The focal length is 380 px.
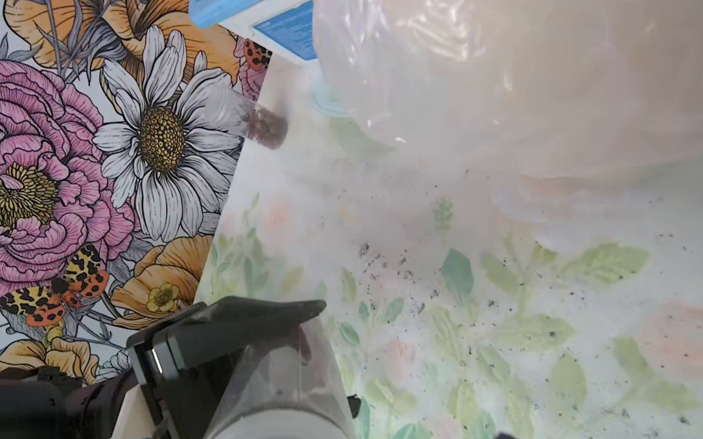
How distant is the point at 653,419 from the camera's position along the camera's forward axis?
10.59 inches

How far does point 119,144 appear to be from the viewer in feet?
1.96

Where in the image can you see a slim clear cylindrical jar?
(280, 412)

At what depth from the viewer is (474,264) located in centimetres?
37.1

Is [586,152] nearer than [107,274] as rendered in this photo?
Yes

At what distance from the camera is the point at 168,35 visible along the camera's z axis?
61.2 centimetres

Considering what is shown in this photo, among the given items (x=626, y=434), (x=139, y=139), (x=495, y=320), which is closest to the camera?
(x=626, y=434)

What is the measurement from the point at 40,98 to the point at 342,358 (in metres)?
0.54

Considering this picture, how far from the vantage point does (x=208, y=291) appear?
2.204ft

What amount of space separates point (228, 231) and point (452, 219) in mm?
431

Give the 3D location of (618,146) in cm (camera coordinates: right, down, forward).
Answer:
(10.6, -2.7, 16.5)

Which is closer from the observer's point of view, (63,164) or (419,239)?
(419,239)

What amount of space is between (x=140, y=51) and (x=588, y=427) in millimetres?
706

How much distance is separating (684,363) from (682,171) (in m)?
0.12

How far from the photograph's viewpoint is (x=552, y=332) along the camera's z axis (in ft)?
1.04

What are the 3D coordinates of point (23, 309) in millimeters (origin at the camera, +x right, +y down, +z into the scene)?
(-515, 131, 555)

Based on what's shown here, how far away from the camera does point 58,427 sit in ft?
0.64

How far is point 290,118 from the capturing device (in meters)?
0.62
